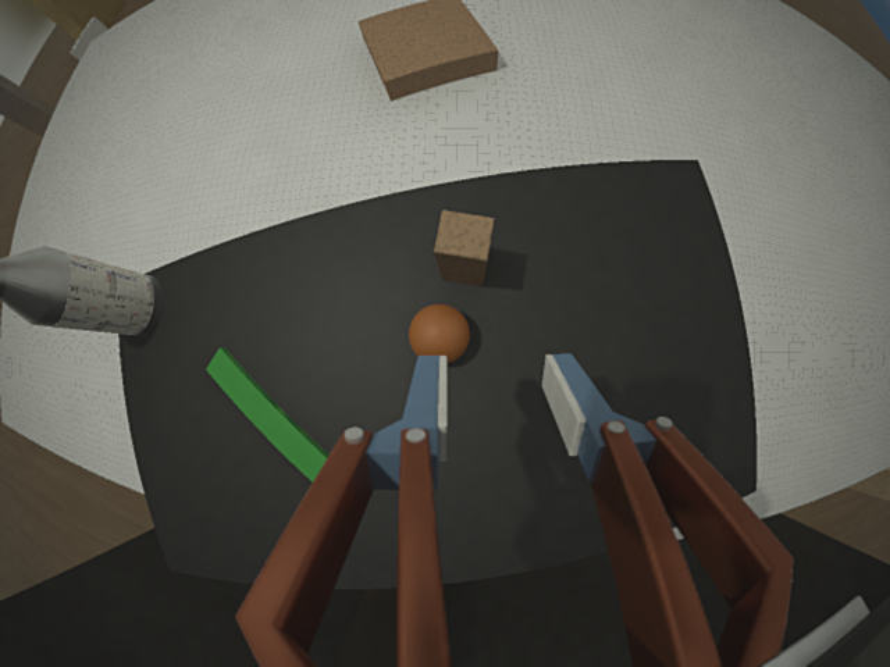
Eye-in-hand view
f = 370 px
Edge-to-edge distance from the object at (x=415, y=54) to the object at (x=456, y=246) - 5.9 inches
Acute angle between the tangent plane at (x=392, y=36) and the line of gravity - 90 degrees
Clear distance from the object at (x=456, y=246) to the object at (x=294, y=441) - 6.1 inches
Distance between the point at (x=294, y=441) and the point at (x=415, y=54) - 13.0 inches
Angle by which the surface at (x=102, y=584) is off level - 90 degrees
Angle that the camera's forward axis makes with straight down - 5 degrees
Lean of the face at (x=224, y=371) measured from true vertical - 90 degrees
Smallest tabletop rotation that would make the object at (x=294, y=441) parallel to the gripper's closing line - 40 degrees
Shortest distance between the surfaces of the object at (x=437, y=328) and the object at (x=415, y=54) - 7.5 inches
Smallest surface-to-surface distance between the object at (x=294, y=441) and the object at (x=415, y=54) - 10.0 inches
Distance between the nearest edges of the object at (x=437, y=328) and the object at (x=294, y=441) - 4.1 inches
